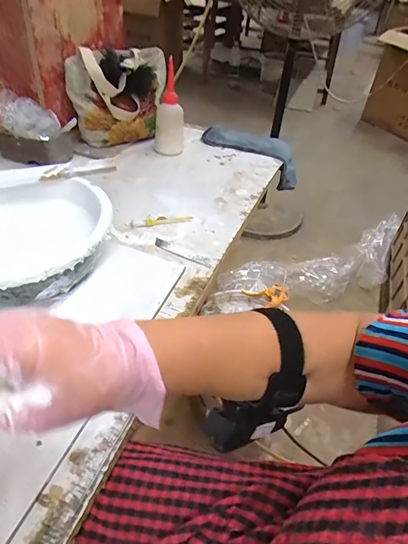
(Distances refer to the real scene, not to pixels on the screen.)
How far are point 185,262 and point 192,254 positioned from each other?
0.02m

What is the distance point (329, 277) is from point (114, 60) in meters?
1.12

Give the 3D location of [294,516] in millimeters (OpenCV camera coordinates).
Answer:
(61, 166, 261)

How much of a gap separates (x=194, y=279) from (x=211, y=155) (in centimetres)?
40.1

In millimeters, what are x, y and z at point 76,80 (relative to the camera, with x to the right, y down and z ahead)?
(-245, -367, 734)

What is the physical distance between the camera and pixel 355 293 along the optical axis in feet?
5.02

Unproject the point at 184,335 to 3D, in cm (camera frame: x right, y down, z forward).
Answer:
(-1.3, 4.3, 26.4)

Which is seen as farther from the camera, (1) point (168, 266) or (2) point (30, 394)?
(1) point (168, 266)

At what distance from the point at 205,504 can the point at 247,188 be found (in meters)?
0.53

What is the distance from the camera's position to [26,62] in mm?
698

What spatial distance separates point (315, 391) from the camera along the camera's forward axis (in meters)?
0.31

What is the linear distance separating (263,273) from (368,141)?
4.070ft

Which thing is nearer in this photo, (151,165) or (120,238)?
(120,238)

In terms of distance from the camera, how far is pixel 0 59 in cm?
72.8

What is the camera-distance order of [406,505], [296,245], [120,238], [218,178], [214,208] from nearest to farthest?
[406,505] < [120,238] < [214,208] < [218,178] < [296,245]

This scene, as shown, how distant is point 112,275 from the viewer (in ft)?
1.68

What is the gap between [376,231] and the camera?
1.68 meters

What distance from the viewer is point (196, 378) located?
0.27 meters

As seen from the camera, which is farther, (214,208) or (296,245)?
(296,245)

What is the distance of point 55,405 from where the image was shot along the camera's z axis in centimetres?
20.3

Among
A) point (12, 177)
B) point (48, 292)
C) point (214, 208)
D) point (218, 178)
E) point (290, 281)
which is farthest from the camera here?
point (290, 281)

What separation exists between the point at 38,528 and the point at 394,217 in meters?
1.74

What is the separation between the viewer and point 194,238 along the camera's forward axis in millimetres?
603
